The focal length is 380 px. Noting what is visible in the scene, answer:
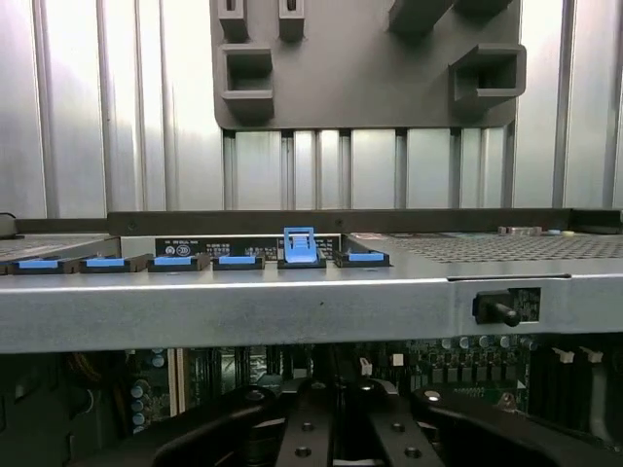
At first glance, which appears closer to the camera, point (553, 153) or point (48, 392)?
point (48, 392)

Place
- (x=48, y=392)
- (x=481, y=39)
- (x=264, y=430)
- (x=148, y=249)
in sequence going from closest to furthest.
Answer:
1. (x=264, y=430)
2. (x=48, y=392)
3. (x=148, y=249)
4. (x=481, y=39)

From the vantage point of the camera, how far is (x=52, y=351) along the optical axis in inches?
3.89

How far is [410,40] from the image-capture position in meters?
0.262

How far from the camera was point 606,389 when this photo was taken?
0.268m

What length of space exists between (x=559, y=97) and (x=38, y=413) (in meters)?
0.371

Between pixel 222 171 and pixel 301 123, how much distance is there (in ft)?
0.209

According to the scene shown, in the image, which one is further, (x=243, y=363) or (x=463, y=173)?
(x=463, y=173)

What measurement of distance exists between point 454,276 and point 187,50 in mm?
240

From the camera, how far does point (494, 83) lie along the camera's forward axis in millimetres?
249

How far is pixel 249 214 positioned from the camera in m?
0.252

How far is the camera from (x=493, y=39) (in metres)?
0.265

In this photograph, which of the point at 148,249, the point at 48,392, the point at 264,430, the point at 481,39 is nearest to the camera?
the point at 264,430

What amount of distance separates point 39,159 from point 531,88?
35.0cm

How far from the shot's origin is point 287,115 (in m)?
0.261

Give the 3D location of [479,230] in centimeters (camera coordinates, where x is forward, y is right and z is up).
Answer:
(26.0, 11.5, 0.6)

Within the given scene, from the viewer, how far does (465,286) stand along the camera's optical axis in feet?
0.346

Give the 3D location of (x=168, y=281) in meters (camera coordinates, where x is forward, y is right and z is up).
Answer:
(0.105, -0.039, -0.012)

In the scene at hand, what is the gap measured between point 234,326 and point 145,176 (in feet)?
0.649

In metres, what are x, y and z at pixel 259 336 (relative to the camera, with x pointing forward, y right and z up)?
(0.102, -0.014, -0.026)

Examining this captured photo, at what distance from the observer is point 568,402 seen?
0.272 m

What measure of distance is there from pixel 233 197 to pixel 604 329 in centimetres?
21.9
